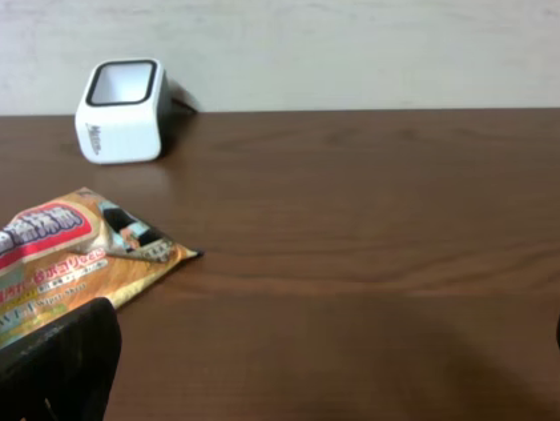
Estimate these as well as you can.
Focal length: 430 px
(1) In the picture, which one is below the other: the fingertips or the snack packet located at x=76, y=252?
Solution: the fingertips
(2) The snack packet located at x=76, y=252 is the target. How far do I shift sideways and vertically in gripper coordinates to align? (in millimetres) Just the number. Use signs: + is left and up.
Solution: +177, -97
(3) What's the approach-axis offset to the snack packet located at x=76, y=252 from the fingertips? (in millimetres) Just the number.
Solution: 174
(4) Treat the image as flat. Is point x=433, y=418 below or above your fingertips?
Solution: below
